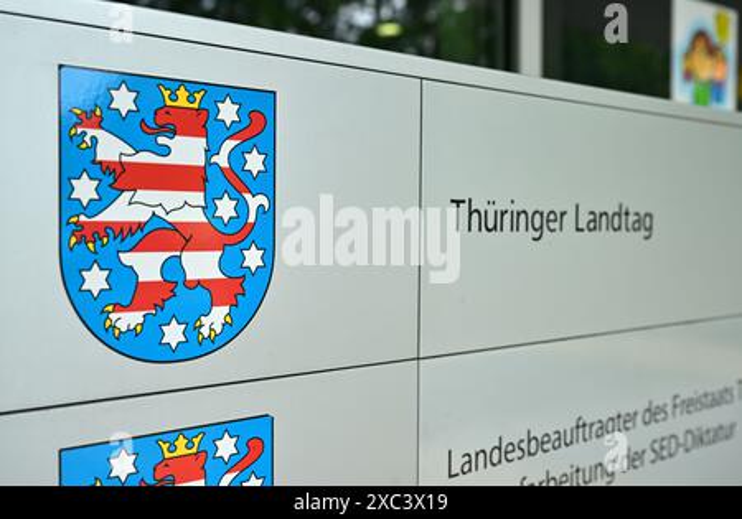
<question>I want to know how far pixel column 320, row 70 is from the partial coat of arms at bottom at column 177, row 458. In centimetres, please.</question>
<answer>25.4 cm</answer>
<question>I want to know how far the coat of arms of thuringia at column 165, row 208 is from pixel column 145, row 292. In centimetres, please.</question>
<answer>5.0 cm</answer>
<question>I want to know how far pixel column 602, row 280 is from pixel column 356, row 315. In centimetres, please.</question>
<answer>23.7 cm</answer>
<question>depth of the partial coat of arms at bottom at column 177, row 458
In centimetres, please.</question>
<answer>76.0 cm</answer>
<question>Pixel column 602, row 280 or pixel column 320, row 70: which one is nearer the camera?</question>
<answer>Pixel column 320, row 70</answer>
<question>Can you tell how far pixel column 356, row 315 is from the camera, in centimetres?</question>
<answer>83.3 cm</answer>
